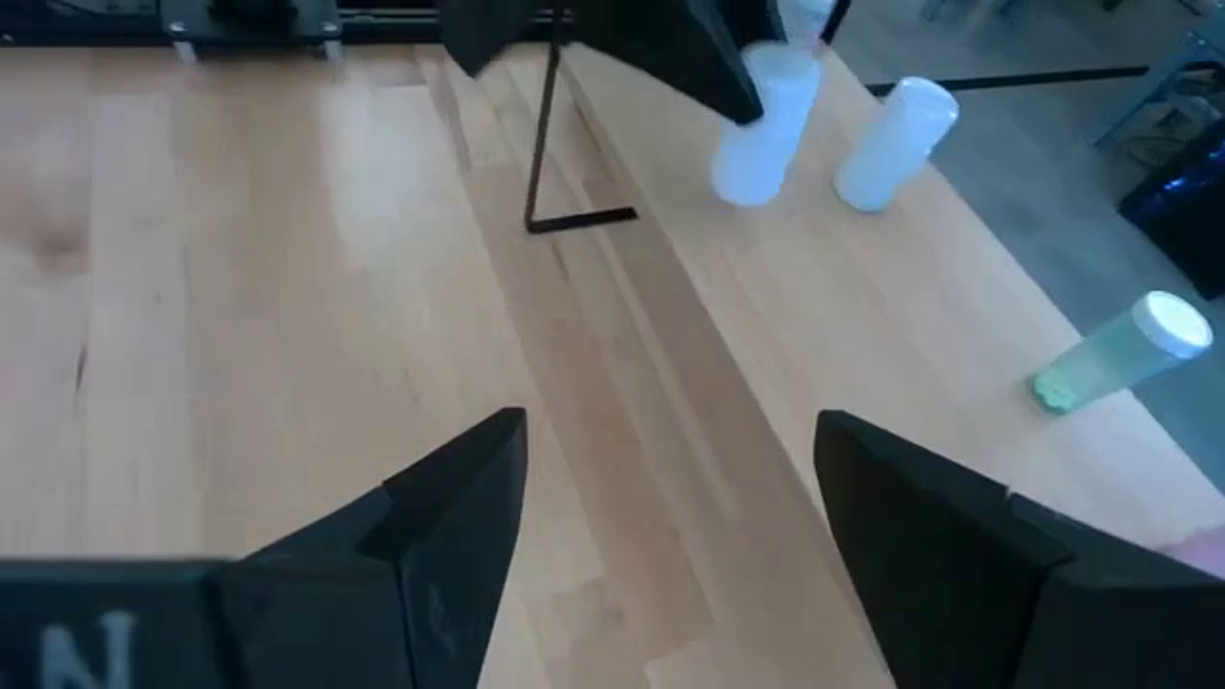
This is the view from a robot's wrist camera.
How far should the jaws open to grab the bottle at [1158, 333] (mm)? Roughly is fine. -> about 27 mm
